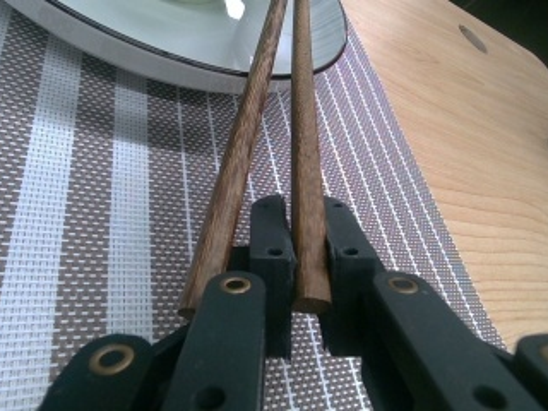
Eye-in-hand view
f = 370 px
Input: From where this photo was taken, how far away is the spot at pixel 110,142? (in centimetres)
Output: around 11.6 cm
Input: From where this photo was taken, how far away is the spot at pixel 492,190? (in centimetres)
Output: around 25.1 cm
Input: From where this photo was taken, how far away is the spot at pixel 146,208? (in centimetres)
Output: around 11.1 cm
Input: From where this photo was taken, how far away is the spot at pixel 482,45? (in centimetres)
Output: around 46.4 cm
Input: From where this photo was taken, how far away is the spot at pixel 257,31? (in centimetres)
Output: around 18.2 cm
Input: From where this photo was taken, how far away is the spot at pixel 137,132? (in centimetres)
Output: around 12.4 cm
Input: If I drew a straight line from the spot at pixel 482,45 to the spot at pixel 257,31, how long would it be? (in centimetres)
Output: around 40.2 cm
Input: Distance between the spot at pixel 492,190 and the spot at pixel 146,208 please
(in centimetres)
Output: around 23.0 cm
